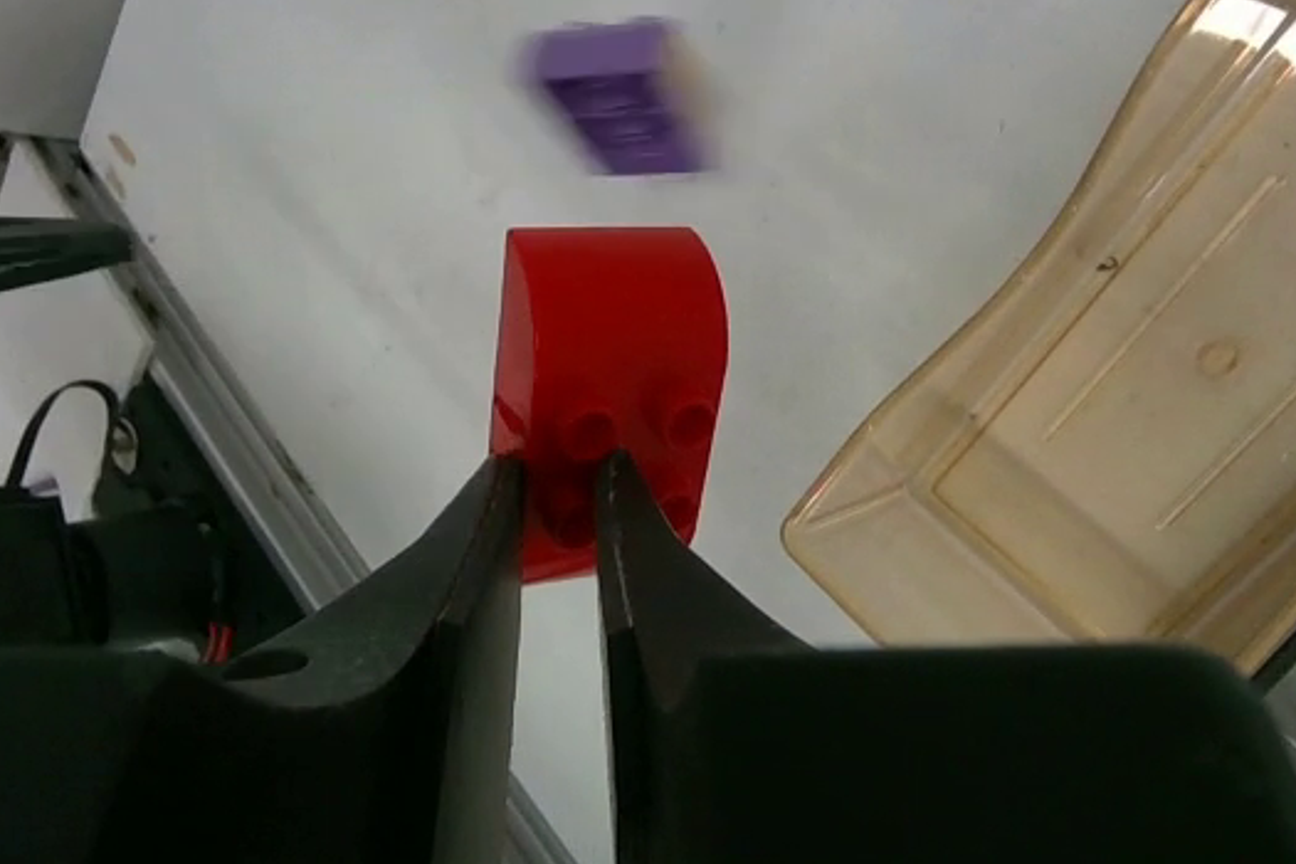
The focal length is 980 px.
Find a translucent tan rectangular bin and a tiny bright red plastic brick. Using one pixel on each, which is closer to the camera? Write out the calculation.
Translucent tan rectangular bin: pixel (1139, 452), depth ≈ 22.8 cm
Tiny bright red plastic brick: pixel (610, 314), depth ≈ 14.4 cm
Comparison: 14.4 < 22.8
Closer to the camera: tiny bright red plastic brick
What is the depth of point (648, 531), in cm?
10.8
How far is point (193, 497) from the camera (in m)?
0.47
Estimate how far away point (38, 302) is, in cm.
57.9
